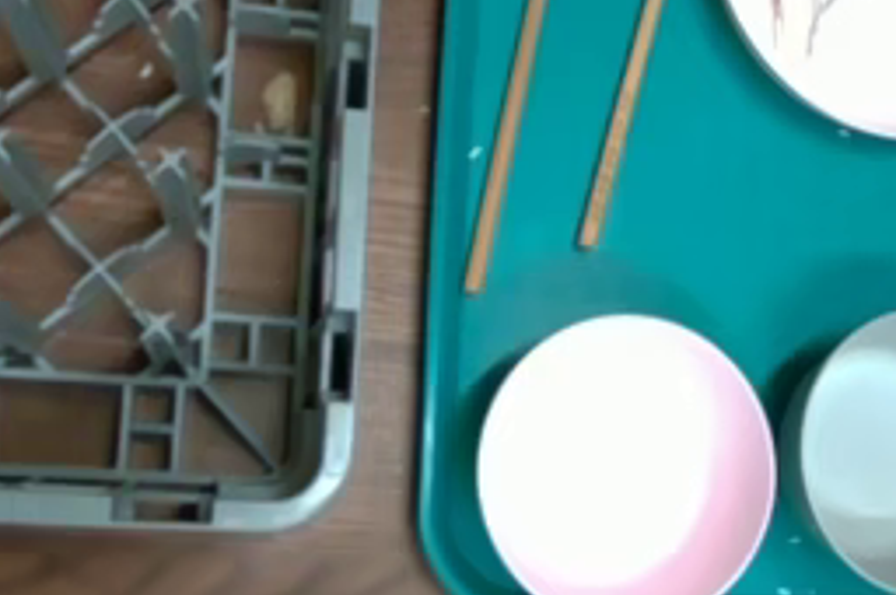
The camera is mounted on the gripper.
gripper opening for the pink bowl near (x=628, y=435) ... 12.0 cm
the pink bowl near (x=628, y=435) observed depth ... 46.4 cm
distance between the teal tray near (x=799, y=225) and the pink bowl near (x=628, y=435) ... 13.5 cm
